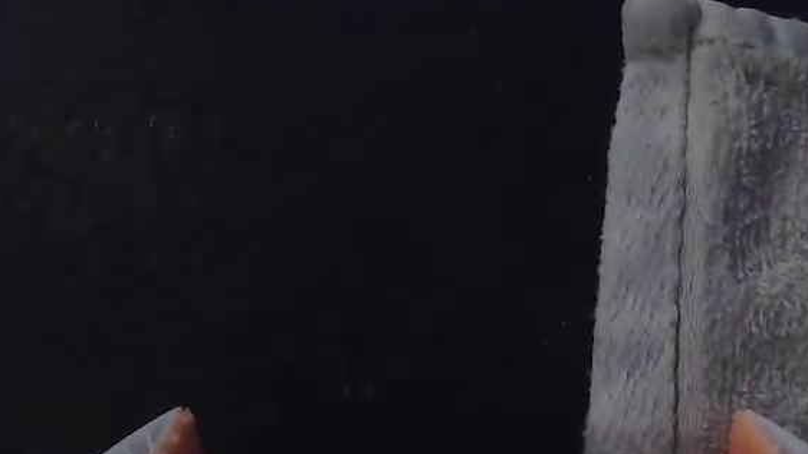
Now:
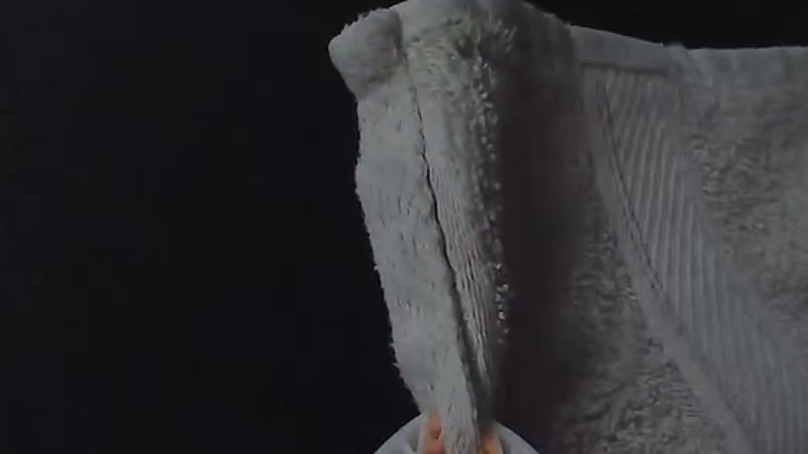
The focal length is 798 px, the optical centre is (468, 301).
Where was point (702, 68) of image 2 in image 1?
out of view
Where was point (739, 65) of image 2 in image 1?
out of view
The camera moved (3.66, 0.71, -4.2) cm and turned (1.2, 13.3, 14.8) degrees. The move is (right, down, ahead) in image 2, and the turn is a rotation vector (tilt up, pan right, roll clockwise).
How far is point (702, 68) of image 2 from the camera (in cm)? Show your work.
Match in image 1: out of view, so can't triangulate
Estimated depth ≈ 21.8 cm
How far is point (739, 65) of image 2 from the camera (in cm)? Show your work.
Match in image 1: out of view, so can't triangulate
Estimated depth ≈ 21.9 cm
